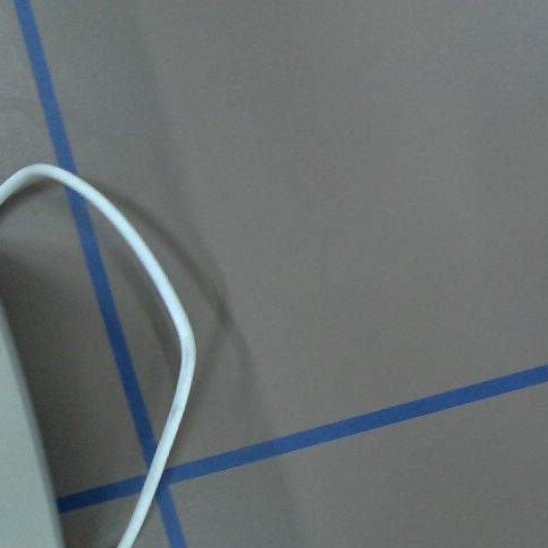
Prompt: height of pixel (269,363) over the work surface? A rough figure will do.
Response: Pixel (269,363) is 0 millimeters above the work surface.

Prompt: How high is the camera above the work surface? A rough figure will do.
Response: The camera is 324 millimeters above the work surface.

